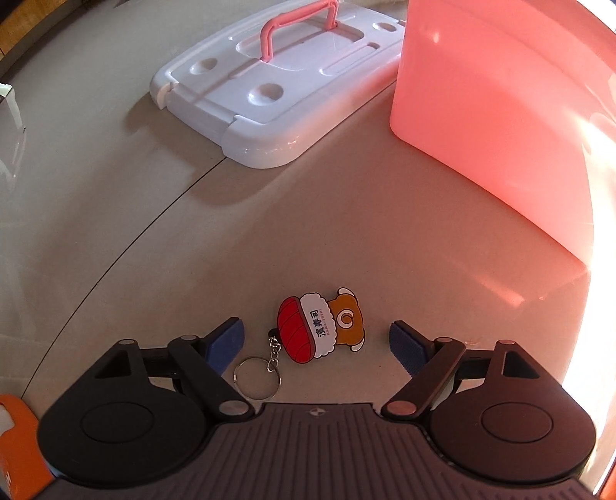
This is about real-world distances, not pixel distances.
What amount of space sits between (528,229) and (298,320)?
18.7 centimetres

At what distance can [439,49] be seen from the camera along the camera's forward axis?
0.109 metres

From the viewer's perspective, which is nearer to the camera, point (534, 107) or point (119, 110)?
point (534, 107)

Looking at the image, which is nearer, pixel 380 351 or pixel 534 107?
pixel 534 107

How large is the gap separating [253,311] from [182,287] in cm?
4.9

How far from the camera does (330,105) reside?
19.0cm

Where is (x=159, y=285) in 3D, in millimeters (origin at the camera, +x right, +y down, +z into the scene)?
(-102, 19, 165)

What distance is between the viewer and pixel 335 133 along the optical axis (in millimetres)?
201

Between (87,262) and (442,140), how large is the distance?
0.906ft

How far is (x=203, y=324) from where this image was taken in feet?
0.521

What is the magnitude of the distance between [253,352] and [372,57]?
0.260m

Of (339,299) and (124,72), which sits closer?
(339,299)

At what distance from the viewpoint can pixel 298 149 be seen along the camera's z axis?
0.618 ft

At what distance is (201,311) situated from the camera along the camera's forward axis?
0.528ft

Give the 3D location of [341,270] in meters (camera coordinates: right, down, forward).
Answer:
(0.015, 0.008, 0.170)

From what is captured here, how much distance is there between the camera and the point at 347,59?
0.212m

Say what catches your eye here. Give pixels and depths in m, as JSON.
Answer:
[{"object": "moulded white lid", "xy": [269, 96], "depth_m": 0.195}, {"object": "glossy tiled floor", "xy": [115, 230], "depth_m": 0.177}, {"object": "flat rubbery sushi-bear keychain", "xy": [321, 325], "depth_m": 0.152}]

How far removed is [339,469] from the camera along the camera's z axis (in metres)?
0.041
